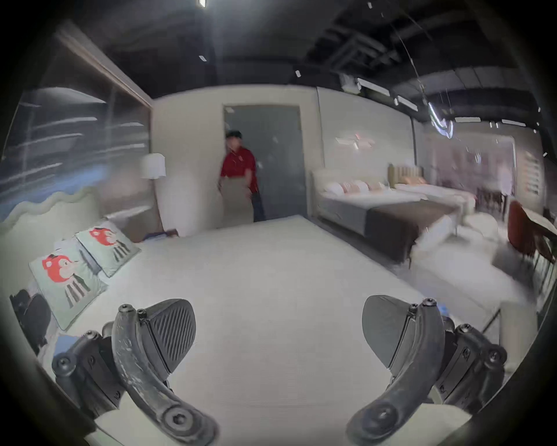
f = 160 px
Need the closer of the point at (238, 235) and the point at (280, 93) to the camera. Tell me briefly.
The point at (238, 235), I think.
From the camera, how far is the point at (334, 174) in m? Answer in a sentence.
That's 2.96 metres.
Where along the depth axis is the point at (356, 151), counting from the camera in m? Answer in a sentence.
The point at (356, 151) sits about 3.17 metres away.
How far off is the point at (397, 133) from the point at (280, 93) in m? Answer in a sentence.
My estimate is 3.34 metres.
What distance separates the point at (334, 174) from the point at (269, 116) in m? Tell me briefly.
About 1.64 metres.
